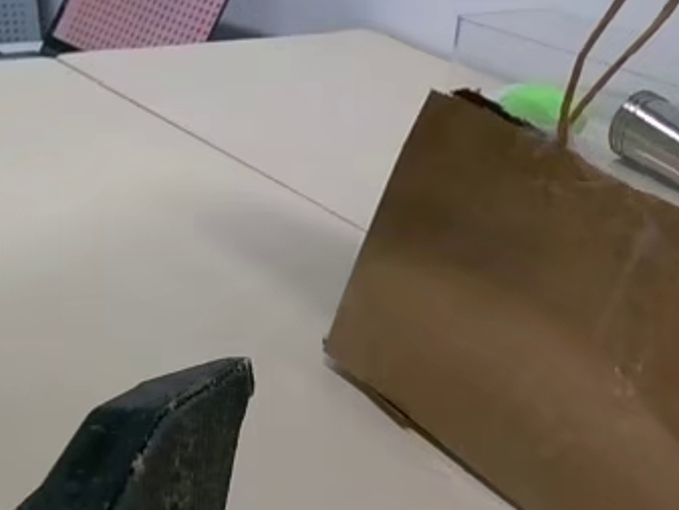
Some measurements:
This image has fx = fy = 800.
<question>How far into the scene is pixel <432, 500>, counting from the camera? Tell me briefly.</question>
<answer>11.3 in, roughly.</answer>
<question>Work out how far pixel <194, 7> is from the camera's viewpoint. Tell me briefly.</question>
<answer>Close to 40.2 in.</answer>
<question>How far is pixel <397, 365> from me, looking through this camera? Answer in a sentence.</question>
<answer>It's roughly 12.9 in from the lens.</answer>
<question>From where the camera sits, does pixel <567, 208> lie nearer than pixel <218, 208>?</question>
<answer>yes</answer>
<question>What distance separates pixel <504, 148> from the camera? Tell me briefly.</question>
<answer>Roughly 11.6 in.</answer>
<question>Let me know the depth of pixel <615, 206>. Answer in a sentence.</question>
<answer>The depth is 10.4 in.</answer>
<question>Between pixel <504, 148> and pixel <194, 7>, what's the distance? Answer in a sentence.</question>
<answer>It's about 31.8 in.</answer>
